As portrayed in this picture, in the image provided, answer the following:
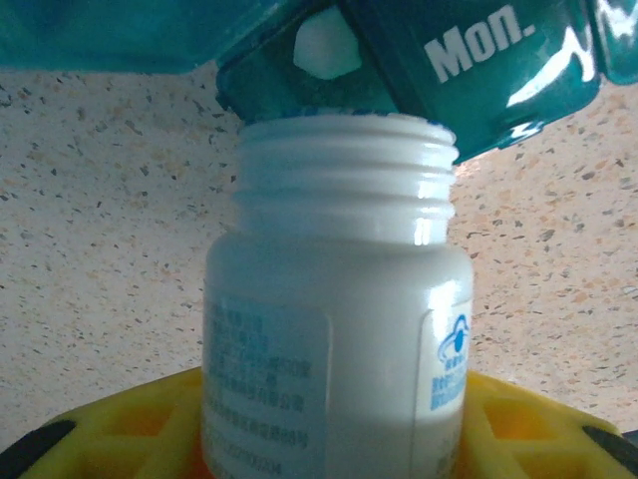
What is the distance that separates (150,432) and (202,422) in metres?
0.014

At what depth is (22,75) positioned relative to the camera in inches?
3.79

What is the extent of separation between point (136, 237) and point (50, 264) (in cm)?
4.5

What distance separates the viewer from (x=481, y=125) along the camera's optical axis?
0.069m

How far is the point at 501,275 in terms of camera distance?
0.410ft

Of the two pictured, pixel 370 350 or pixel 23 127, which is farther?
pixel 23 127

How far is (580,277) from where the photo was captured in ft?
0.399

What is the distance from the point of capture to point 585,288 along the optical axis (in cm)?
12.4

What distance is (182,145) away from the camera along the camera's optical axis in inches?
4.14

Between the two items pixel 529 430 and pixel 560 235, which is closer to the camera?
pixel 529 430

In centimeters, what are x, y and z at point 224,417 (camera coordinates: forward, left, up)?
(5.7, 1.4, -2.6)

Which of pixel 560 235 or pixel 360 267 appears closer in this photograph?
pixel 360 267

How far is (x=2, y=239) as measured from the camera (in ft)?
0.463

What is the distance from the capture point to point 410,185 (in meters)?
0.053

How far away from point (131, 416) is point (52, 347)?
6.41 inches

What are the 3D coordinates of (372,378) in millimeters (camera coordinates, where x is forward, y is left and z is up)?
(50, -7, -18)

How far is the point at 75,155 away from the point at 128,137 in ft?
0.065
